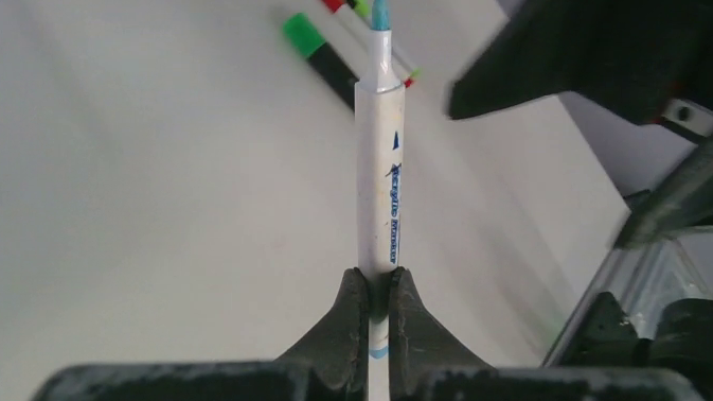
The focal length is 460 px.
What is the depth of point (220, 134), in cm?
31.8
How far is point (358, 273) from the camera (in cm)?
14.0
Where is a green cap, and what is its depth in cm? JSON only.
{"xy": [299, 29], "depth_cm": 36.7}
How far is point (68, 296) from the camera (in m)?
0.243
